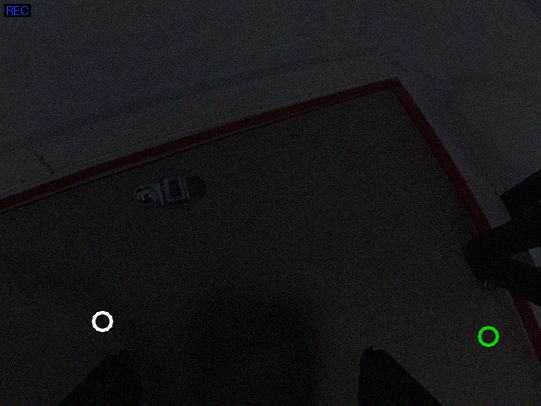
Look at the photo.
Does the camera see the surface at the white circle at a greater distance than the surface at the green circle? No.
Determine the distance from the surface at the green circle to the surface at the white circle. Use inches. 5.6 in.
